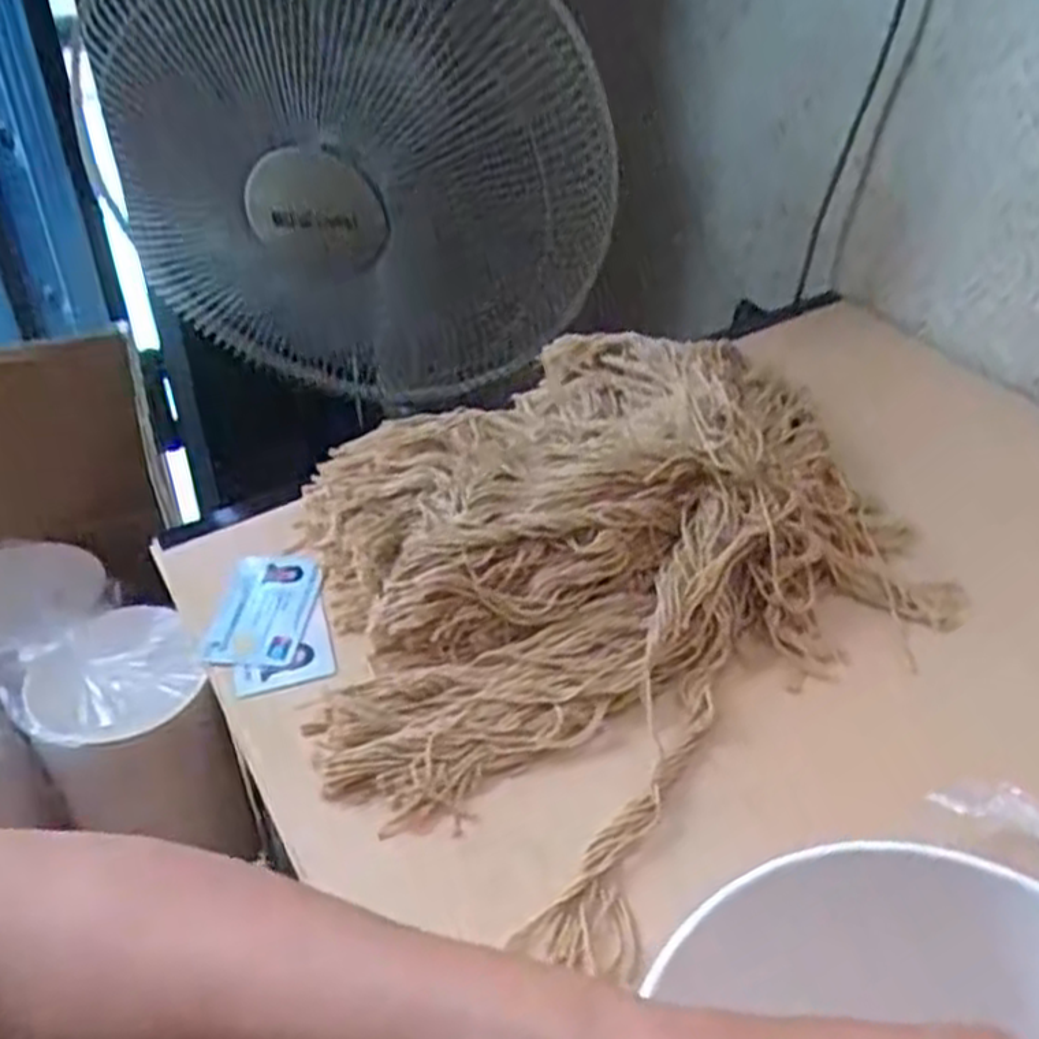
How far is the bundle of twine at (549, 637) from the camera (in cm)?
57.6
